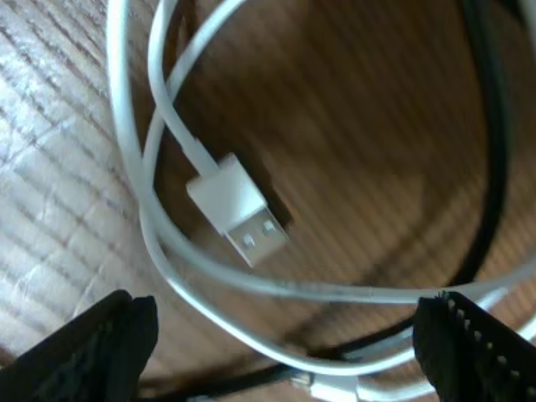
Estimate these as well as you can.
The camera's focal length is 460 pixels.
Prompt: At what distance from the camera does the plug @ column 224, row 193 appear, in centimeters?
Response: 10.9 centimeters

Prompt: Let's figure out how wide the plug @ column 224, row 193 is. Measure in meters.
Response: 0.014 meters

